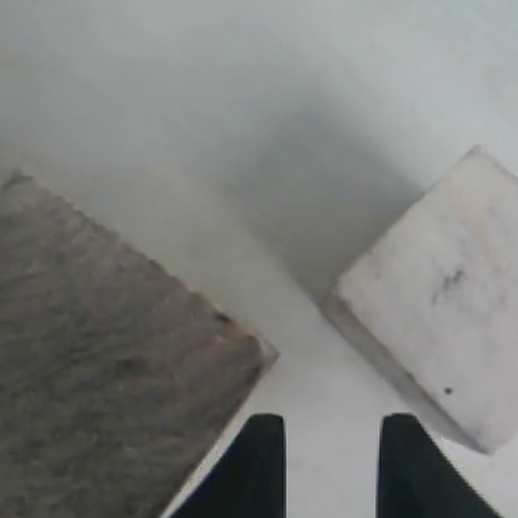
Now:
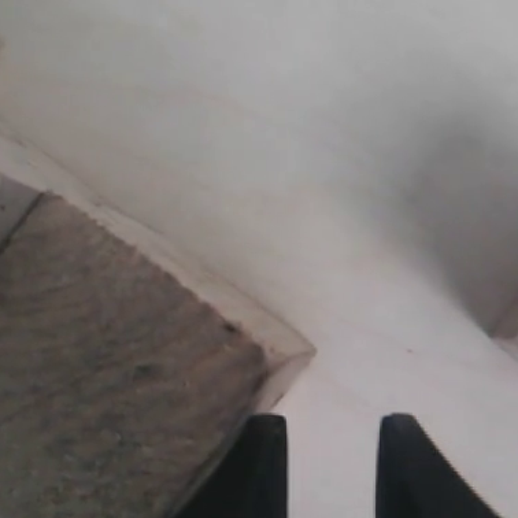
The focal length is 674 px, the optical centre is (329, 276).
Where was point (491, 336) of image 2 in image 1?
[320, 307]
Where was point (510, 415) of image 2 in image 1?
[330, 390]
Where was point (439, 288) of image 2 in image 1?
[279, 257]
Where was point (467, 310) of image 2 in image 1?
[304, 282]
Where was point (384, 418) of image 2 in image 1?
on the gripper
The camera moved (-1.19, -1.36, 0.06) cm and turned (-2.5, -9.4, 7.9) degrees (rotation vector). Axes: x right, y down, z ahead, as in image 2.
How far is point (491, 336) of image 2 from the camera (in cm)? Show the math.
Same point in image 1: (320, 307)
Lens distortion: small
Without the rotation = (320, 307) rotated by (2.5, 9.4, -7.9) degrees = (433, 271)
Shift in y = 271 − 336 = -65 px
Pixels from centre = 271 − 276 = -5 px
Depth = (focal length × move down − pixels from centre × move ahead) / shift = (674 × (-1.36) − (-5) × 0.06) / (-65) = (-916.64 − (-0.3)) / (-65) = -916.34 / (-65) = 14.1 cm
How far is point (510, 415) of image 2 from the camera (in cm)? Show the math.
Same point in image 1: (330, 390)
Lens distortion: small
Without the rotation = (330, 390) rotated by (2.5, 9.4, -7.9) degrees = (455, 353)
Shift in y = 353 − 415 = -62 px
Pixels from centre = 353 − 276 = 77 px
Depth = (focal length × move down − pixels from centre × move ahead) / shift = (674 × (-1.36) − 77 × 0.06) / (-62) = (-916.64 − 4.62) / (-62) = -921.26 / (-62) = 14.9 cm
